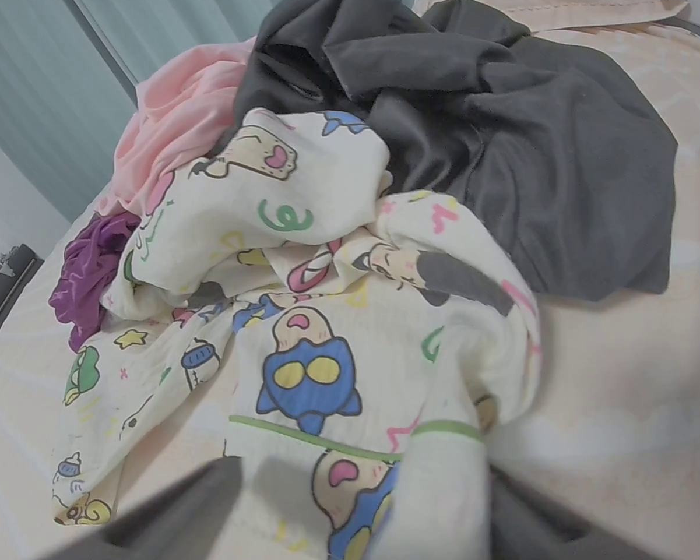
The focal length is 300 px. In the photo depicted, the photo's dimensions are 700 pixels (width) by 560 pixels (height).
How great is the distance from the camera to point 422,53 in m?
0.11

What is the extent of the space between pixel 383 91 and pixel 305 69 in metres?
0.06

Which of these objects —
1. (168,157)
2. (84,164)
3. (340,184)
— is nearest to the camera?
(340,184)

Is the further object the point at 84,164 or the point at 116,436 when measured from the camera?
the point at 84,164

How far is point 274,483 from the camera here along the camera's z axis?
90 millimetres

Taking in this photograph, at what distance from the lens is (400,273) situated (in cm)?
11.6

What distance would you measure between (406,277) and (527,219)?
0.164 feet

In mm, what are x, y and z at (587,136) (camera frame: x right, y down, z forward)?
(85, -53, 87)

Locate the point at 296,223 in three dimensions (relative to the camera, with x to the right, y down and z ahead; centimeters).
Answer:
(-2.2, -2.4, 12.5)

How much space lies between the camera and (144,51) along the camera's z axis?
1.06 metres

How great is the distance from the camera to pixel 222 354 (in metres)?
0.16

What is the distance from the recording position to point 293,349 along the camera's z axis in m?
0.13

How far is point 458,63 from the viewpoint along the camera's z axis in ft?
0.34

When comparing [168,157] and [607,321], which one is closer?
[607,321]

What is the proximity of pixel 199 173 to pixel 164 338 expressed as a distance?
0.331ft

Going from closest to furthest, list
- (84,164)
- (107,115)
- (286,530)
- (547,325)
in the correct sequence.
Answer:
1. (286,530)
2. (547,325)
3. (107,115)
4. (84,164)

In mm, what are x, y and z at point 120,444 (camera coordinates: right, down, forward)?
(-125, 89, 124)

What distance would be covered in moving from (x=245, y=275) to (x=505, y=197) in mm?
135

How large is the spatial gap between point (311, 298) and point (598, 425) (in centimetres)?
13.0

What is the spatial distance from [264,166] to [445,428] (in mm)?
117

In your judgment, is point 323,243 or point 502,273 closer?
point 502,273

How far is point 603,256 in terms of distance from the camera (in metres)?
0.09

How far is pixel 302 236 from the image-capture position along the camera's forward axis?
13.1 centimetres
